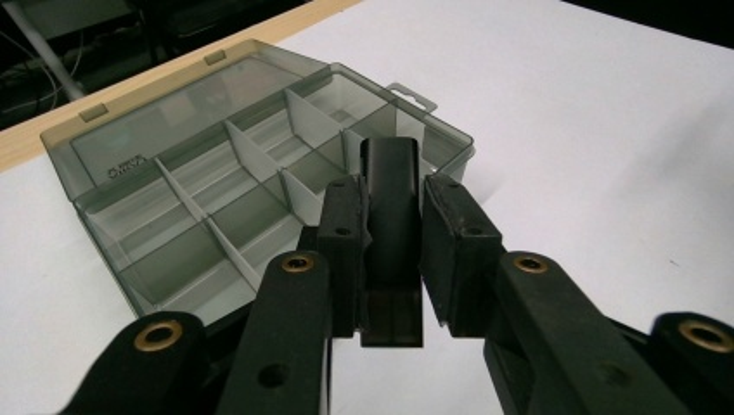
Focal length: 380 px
Question: How far from the camera would you say pixel (580,196) is?
Answer: 24.8 cm.

Question: please estimate depth for pixel (30,396)
Answer: 17.9 cm.

Question: distance from camera to pixel (367,386)?
Answer: 17.8 cm.

Question: How far does the camera sit from pixel (464,75)?
Answer: 33.9 cm.

Question: Is the gap between the camera and pixel (248,232) smaller than 10 cm? True or false?
Answer: False.

Question: Report the depth value at pixel (296,156).
Answer: 27.7 cm.

Question: What's the range from the camera to pixel (260,92)?
Answer: 31.5 cm.

